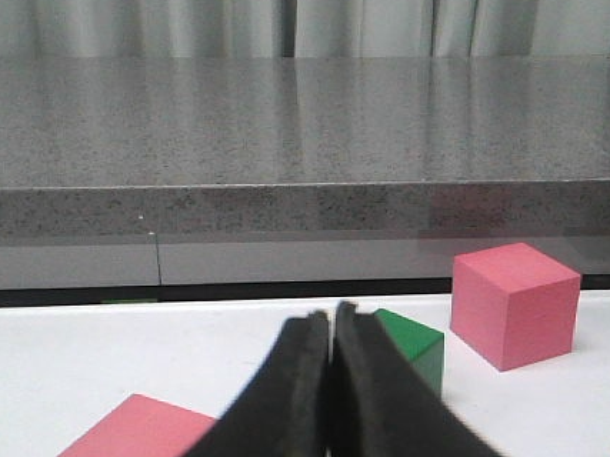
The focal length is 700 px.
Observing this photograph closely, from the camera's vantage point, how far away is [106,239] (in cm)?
54.9

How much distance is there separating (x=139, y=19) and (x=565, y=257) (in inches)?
32.37

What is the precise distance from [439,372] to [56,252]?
313 mm

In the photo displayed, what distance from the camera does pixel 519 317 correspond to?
1.503ft

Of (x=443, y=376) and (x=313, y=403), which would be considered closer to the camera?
(x=313, y=403)

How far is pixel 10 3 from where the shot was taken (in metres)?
1.09

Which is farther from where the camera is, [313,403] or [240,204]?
[240,204]

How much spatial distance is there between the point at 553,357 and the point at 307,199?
21.0 cm

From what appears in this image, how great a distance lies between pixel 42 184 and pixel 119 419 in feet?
0.85

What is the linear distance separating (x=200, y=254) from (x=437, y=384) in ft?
0.74

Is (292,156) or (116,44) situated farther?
(116,44)

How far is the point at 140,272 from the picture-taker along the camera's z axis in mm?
570

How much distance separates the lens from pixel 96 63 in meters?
1.08

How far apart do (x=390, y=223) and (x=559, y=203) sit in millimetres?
131

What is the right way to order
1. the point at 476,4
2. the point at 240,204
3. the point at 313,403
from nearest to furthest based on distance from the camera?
the point at 313,403 → the point at 240,204 → the point at 476,4

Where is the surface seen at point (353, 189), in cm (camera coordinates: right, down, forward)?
(3.7, -3.0, 53.4)

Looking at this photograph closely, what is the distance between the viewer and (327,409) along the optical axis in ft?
0.35

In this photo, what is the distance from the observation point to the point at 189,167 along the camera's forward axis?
1.879 feet

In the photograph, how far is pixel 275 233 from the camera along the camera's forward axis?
550 mm

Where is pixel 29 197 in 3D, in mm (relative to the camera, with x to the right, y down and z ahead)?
(-205, -23, 531)

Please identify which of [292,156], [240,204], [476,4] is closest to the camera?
[240,204]

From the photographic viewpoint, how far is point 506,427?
42.1cm

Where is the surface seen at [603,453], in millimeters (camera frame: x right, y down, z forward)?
(169, 127, 399)
